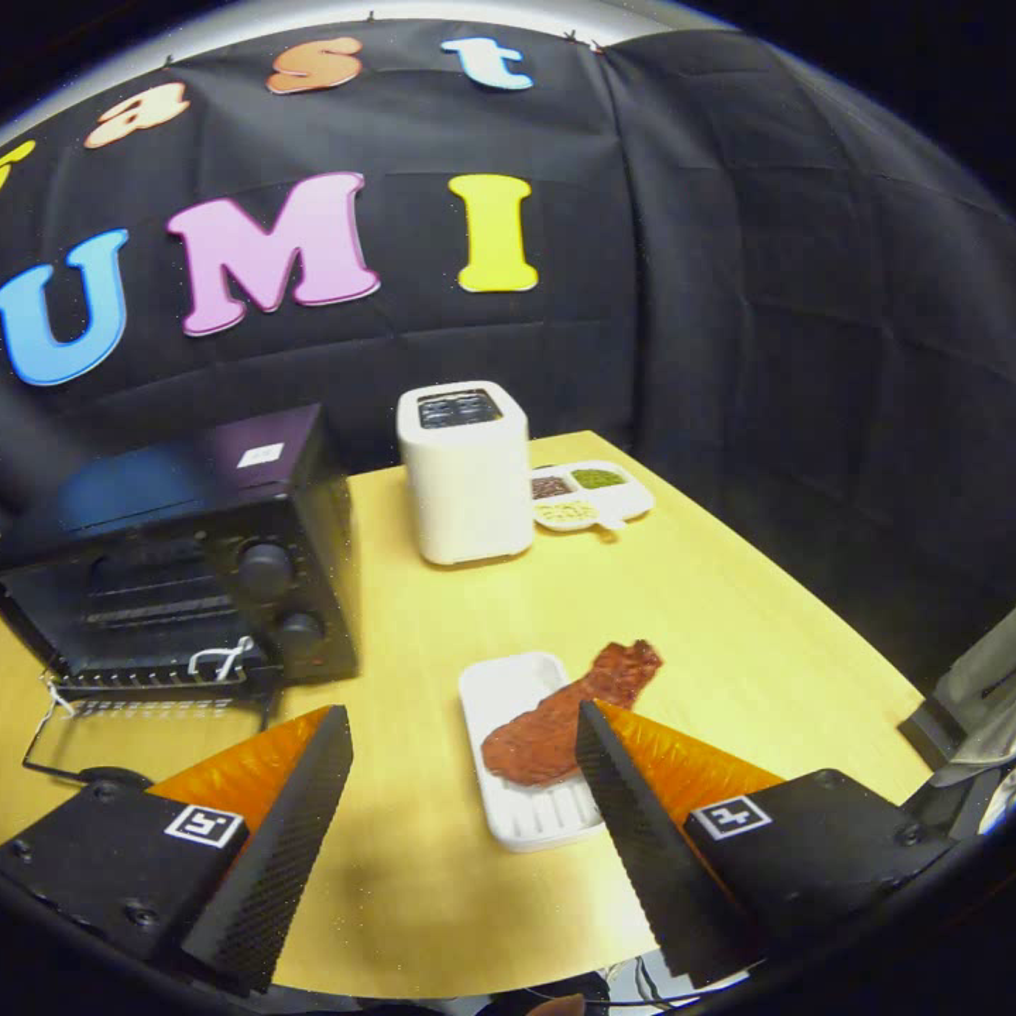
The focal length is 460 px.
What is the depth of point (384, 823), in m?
0.237
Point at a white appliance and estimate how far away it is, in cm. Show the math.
Location: (463, 425)
Endpoints: (410, 479), (528, 462)
Size in the image = √((528 - 410)² + (479 - 462)²) = 119 px
Physical size ≈ 11.5 cm
Distance = focal length · physical size / size in the image = 460 · 11.5 / 119 = 44.5 cm
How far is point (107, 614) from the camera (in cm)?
39.5
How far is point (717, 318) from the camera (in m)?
0.749
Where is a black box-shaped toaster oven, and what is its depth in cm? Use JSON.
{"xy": [168, 576], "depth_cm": 44.2}
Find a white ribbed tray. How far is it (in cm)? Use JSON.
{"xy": [538, 816], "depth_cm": 21.1}
